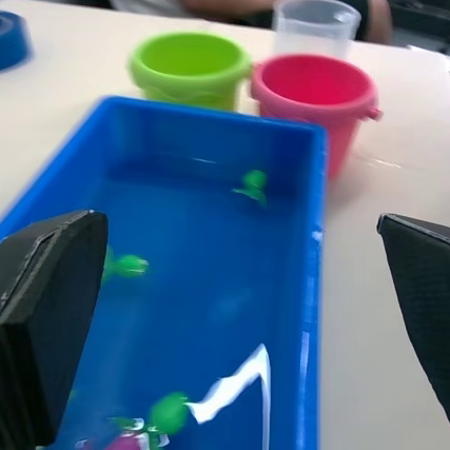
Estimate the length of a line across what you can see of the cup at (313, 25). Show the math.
True size ≈ 9.5 cm
Endpoints: (273, 23), (356, 29)
Size in the image = √((356 - 273)² + (29 - 23)²) = 83 px
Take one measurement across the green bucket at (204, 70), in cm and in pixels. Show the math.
True size ≈ 10.9 cm
Endpoints: (131, 60), (247, 76)
Size in the image = √((247 - 131)² + (76 - 60)²) = 117 px
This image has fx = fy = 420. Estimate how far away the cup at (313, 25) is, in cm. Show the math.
Depth = focal length × true size / size in the image = 420 × 9.5 / 83 = 48.1 cm
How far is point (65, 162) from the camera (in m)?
0.29
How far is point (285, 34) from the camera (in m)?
0.47
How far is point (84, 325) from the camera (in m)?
0.09
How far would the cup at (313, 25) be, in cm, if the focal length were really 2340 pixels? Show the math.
Depth = focal length × true size / size in the image = 2340 × 9.5 / 83 = 267.8 cm
